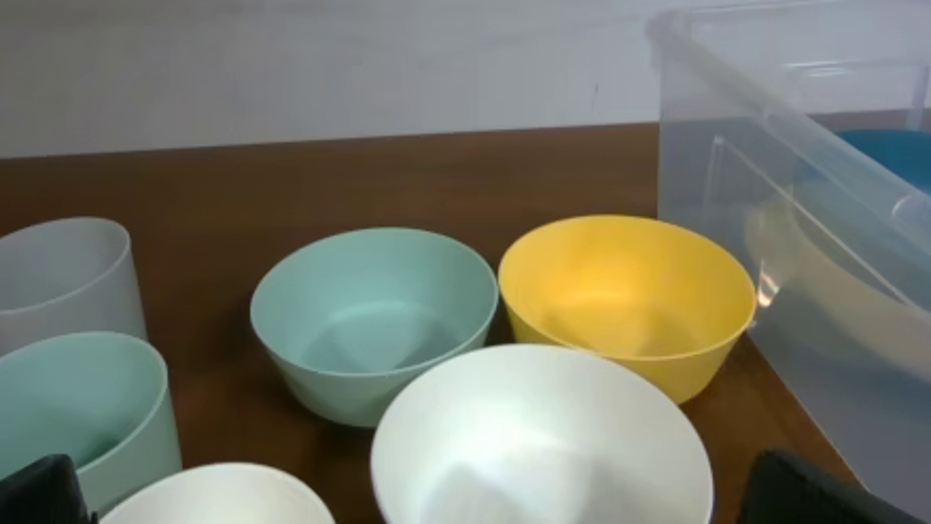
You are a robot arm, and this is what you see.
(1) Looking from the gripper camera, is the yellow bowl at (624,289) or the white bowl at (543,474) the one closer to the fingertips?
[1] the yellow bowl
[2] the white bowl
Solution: [2]
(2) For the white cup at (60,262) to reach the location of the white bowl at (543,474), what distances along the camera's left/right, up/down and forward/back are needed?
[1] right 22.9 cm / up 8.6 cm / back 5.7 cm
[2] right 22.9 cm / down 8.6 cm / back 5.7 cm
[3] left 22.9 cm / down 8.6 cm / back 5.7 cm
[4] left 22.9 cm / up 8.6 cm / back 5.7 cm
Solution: [2]
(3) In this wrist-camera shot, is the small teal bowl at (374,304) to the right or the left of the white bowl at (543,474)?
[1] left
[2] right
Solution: [1]
